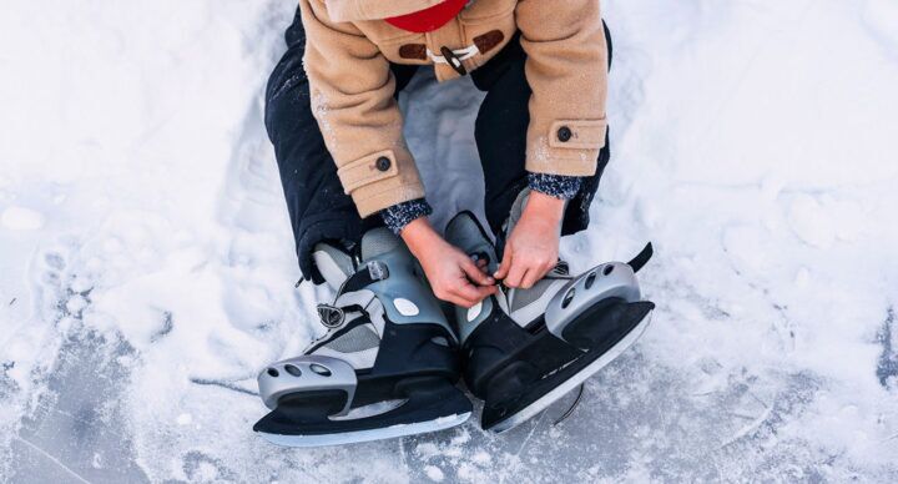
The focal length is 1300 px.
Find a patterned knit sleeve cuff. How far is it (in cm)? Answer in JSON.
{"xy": [555, 185], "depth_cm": 152.9}
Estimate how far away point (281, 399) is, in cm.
148.4
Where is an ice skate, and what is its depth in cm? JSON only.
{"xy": [544, 329], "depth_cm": 151.5}
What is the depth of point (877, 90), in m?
1.698
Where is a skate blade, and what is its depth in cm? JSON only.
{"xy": [367, 434], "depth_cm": 147.0}
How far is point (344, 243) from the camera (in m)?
1.603
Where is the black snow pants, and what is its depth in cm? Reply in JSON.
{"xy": [319, 166], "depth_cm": 161.2}
